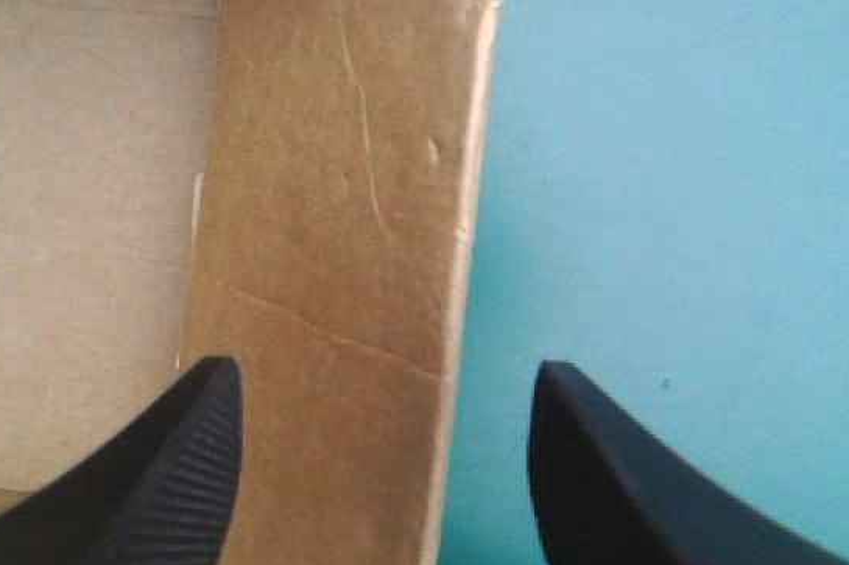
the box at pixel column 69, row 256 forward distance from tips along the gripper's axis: 4.7 inches
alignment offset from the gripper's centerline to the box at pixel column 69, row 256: 3.9 inches to the left; 1.0 inches down
